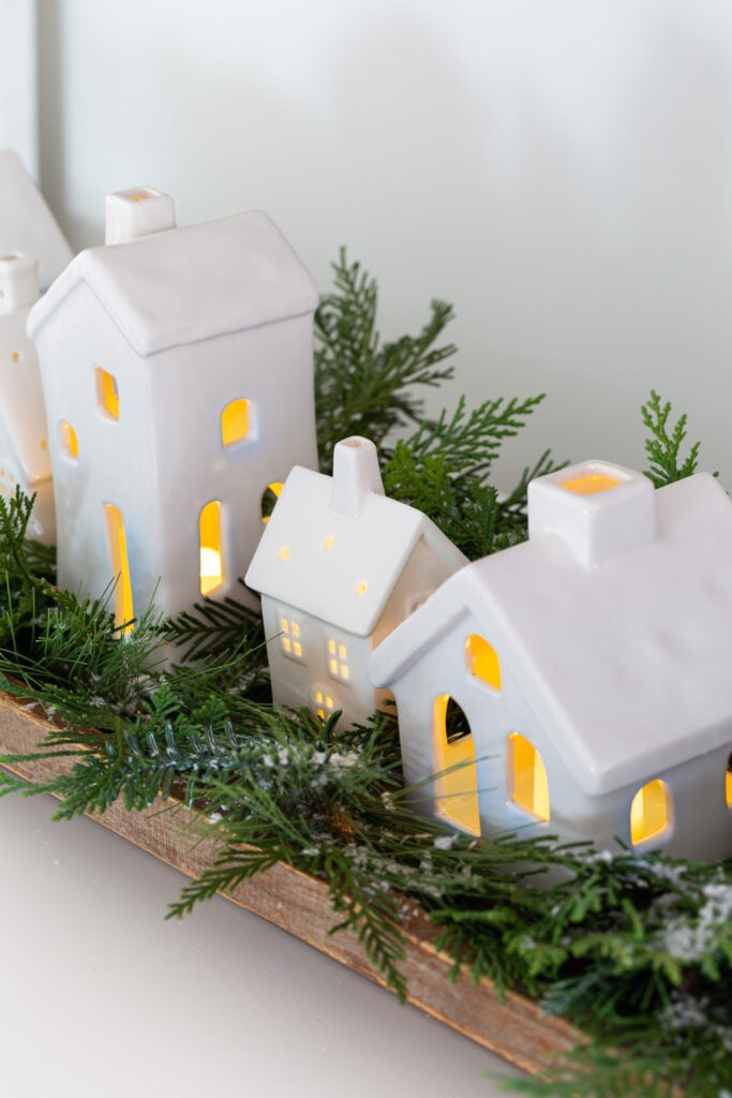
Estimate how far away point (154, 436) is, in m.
1.41
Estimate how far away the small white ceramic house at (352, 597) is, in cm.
133.3
